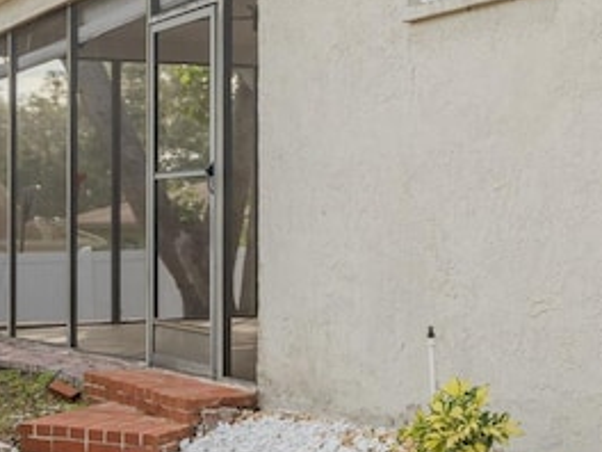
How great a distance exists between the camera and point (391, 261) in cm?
559

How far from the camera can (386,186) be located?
18.4 ft

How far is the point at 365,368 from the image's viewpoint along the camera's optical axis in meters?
5.73

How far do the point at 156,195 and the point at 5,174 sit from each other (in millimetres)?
3398

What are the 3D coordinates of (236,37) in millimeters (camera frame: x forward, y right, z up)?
(6961, -384, 1103)

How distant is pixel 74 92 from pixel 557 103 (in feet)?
16.7

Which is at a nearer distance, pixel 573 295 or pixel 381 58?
pixel 573 295

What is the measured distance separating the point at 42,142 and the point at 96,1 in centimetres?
160

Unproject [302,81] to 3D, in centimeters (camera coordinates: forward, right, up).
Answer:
(618, 0, 75)

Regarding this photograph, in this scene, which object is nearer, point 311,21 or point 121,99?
point 311,21

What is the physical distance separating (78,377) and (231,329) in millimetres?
1389

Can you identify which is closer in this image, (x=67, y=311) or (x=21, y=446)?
(x=21, y=446)

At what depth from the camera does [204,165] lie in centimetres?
714

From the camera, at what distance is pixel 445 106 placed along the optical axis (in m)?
5.26

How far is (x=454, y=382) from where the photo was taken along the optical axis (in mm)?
4635

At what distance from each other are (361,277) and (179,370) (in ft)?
6.59

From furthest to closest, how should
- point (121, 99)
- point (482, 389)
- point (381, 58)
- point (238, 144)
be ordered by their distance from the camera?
1. point (121, 99)
2. point (238, 144)
3. point (381, 58)
4. point (482, 389)

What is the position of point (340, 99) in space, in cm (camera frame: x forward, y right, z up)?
(592, 19, 62)

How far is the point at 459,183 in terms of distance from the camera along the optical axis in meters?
5.19

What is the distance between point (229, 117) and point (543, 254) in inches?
104

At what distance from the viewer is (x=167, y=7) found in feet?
24.9

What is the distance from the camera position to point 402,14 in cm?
548

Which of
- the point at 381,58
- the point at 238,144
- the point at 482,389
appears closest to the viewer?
the point at 482,389
